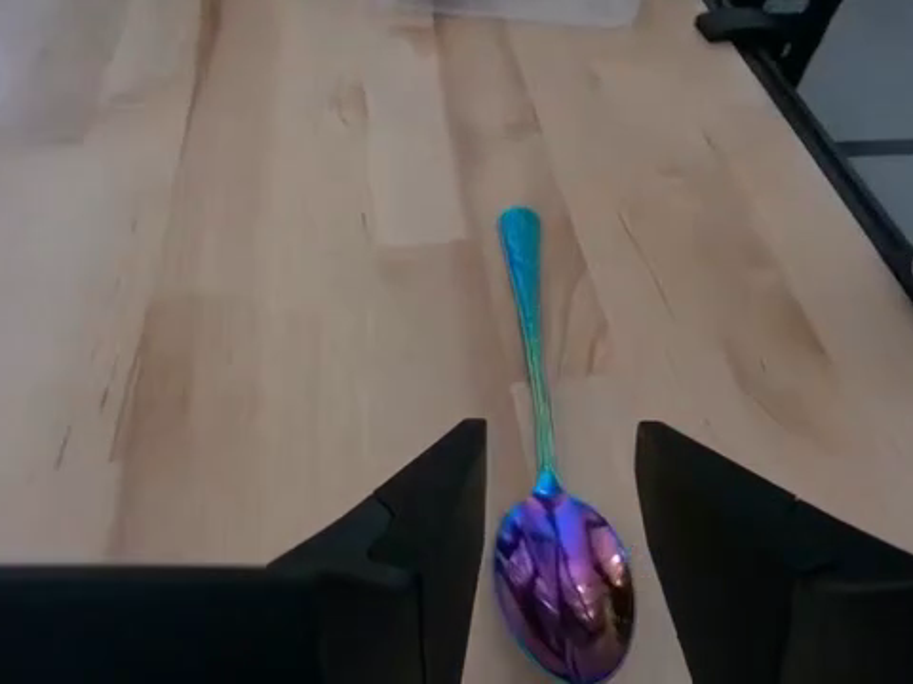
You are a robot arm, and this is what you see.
> Lateral shift needed to align the end effector with the handle at (x=520, y=219)?
0.8 cm to the left
> How much space is there between your fingertips and the purple spoon at (x=562, y=578)?
8.2 cm
> Please estimate how far the handle at (x=520, y=219) lies ahead of the gripper tips along its pointing axis.
19.8 cm
> Is moving up or moving down in the wrist cam view what aims the gripper at the handle at (x=520, y=219)?
Up
